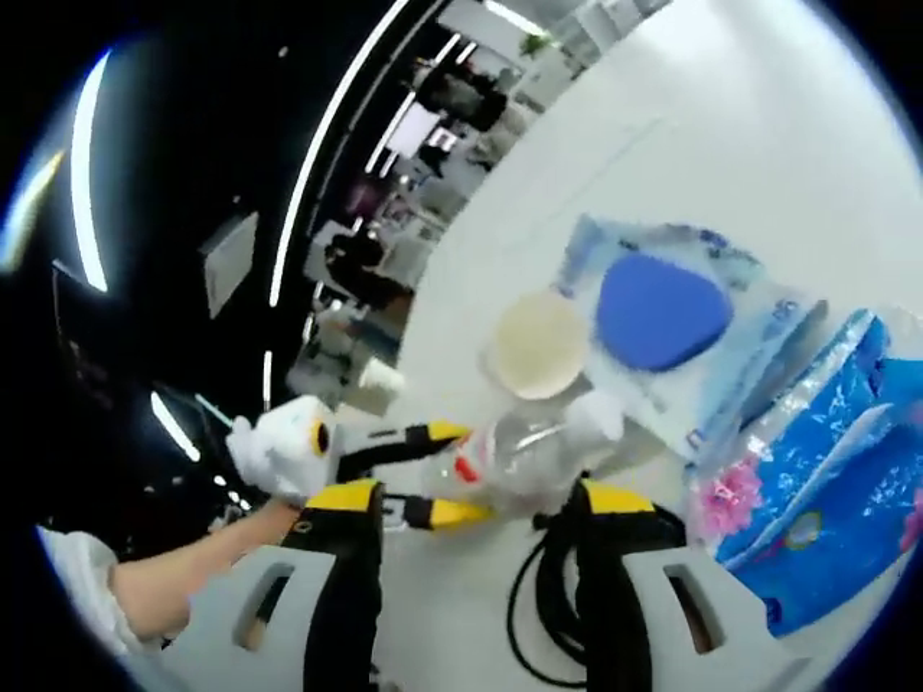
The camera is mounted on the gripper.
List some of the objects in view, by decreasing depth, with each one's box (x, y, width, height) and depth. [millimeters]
white paper cup: [485, 291, 106, 110]; 201 mm
blue plastic lid: [596, 252, 137, 120]; 167 mm
wet wipes pack: [555, 215, 271, 249]; 120 mm

